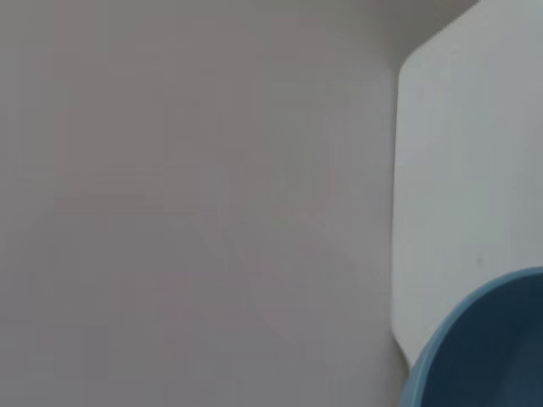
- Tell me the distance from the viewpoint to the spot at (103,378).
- About 32.0 centimeters
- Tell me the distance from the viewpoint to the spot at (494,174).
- About 46.9 centimeters
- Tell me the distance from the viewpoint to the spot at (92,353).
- About 32.1 centimeters
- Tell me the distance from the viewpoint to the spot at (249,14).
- About 53.1 centimeters
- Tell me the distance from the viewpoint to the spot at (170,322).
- About 35.9 centimeters
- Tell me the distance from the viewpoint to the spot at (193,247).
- About 39.1 centimeters
